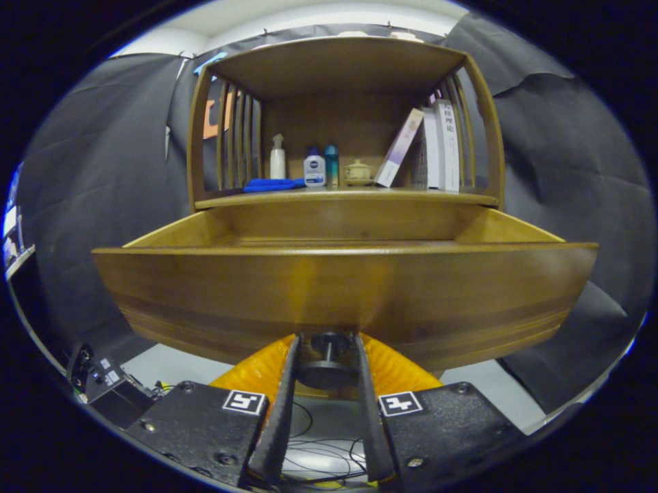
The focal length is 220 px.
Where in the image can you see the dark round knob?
[326,350]

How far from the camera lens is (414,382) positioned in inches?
2.98

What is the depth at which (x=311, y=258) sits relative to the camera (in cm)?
13.4

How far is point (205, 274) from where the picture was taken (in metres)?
0.142

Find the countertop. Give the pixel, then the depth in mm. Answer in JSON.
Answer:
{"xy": [345, 198], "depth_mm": 322}

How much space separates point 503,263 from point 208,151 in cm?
126.9

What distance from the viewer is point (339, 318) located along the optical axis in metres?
0.147

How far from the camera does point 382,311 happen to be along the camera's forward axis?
0.143 metres

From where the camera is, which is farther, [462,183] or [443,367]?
[462,183]

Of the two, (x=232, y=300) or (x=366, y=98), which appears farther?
(x=366, y=98)

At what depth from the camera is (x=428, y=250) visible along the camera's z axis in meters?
0.130

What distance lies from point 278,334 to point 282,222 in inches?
12.36

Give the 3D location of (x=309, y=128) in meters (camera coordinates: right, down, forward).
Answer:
(-0.063, -0.424, 0.593)

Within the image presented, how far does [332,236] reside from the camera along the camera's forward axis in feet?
1.417

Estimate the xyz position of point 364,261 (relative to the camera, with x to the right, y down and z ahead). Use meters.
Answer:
(0.021, 0.010, 0.133)

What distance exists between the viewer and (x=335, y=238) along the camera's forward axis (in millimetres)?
433

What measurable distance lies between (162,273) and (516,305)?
0.314m

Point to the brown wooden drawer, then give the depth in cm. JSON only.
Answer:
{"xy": [341, 287], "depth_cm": 13.9}

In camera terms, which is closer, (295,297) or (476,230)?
(295,297)
